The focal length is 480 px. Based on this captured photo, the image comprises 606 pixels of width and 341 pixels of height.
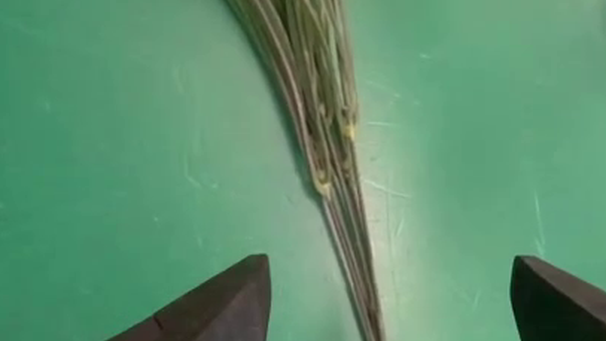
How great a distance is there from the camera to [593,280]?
20.8 cm

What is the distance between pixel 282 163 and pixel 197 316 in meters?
0.139

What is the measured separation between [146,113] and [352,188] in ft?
0.301

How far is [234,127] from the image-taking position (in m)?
0.213

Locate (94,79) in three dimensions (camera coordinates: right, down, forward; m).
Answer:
(-0.086, -0.038, 0.213)

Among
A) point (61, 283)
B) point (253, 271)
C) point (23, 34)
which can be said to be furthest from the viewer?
point (23, 34)

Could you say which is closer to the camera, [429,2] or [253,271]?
[253,271]

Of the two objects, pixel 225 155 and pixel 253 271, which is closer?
pixel 253 271

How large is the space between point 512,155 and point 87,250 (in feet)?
0.621

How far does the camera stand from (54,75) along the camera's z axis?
212 mm

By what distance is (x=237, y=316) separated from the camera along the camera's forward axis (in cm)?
8.1

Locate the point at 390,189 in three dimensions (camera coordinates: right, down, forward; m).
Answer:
(0.039, 0.009, 0.211)

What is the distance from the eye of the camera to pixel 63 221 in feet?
0.641

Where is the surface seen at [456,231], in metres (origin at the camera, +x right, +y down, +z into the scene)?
(0.069, 0.027, 0.209)

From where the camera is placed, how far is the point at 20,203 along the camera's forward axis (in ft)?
0.642

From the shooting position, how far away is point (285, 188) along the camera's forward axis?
8.16 inches

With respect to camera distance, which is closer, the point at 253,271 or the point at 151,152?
the point at 253,271

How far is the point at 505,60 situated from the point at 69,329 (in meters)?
0.227

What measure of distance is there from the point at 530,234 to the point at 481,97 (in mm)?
69

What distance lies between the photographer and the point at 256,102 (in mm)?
217

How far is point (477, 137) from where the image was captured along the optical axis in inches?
8.76

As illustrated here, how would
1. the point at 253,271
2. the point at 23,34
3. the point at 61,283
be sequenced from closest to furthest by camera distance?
the point at 253,271 < the point at 61,283 < the point at 23,34

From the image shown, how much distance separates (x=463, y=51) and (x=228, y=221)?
14.0cm
